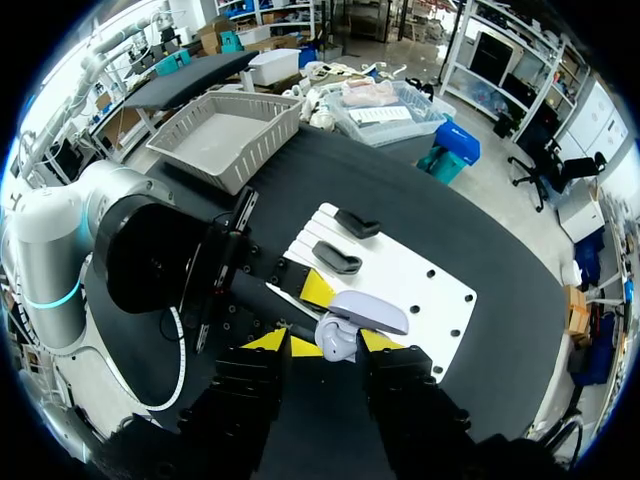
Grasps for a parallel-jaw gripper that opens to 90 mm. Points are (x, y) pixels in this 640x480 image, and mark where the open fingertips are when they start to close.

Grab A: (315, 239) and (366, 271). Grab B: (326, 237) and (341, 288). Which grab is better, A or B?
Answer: A

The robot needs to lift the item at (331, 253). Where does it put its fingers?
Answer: [[309, 251], [361, 274]]

